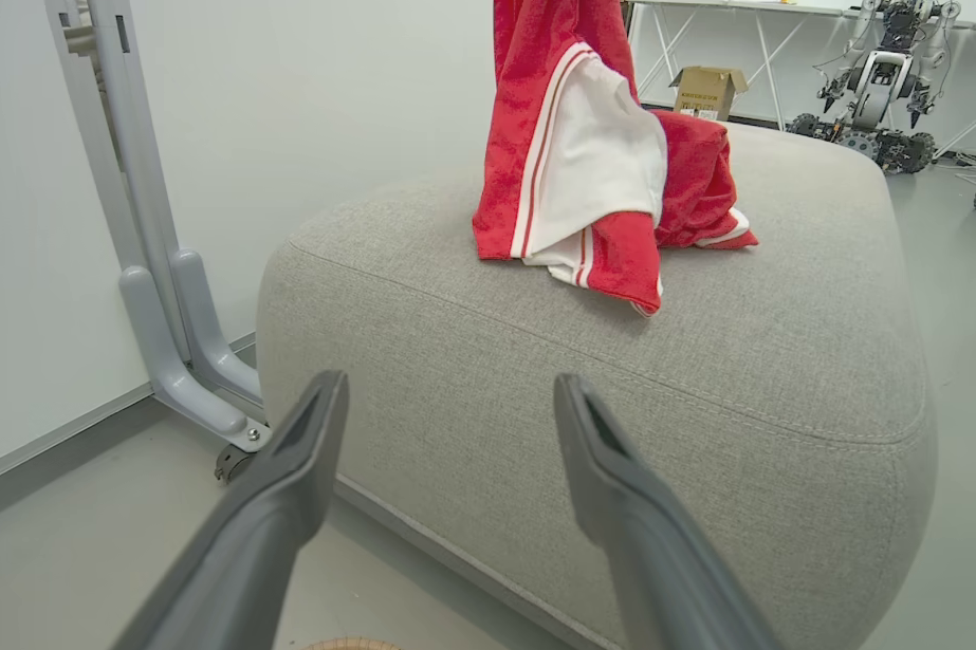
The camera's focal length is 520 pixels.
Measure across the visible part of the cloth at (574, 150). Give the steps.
Physical size ≈ 18.1 cm
Edge pixels: (488, 142), (728, 165)
Size in pixels = √((728 − 488)² + (165 − 142)²) = 241 px
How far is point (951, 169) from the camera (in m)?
2.534
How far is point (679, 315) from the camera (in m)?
0.343
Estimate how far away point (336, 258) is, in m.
0.447
